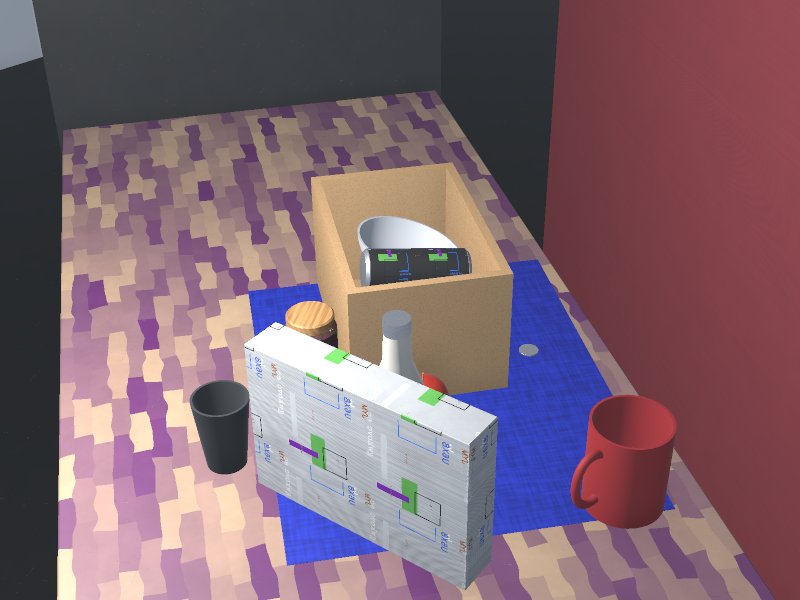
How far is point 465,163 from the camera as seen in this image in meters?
1.977

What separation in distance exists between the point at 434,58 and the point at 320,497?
46.53 inches

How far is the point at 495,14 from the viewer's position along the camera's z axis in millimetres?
4941

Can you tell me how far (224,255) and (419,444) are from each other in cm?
71.5

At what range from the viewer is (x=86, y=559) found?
1215 millimetres

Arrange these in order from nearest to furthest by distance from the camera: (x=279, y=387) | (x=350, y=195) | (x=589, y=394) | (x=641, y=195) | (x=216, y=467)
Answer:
(x=279, y=387), (x=216, y=467), (x=589, y=394), (x=350, y=195), (x=641, y=195)

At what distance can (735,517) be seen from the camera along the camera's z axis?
1790mm

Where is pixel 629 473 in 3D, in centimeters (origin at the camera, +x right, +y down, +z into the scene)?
(24.0, 18.2, 120.1)

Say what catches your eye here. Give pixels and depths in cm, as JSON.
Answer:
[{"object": "mug", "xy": [623, 471], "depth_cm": 120.1}, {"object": "box", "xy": [374, 452], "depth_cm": 115.5}]

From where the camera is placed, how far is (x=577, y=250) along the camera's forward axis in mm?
2319

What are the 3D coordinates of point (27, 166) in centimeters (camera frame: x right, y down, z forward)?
(-122.9, -44.1, 378.1)

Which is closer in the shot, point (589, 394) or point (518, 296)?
point (589, 394)

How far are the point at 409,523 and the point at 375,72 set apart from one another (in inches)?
47.83

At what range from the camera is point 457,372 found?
142.4 cm

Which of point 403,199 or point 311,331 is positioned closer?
point 311,331

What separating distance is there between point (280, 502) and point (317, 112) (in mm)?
1051

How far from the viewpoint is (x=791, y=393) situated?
1.571 m

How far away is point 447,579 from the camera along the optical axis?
1.181 metres
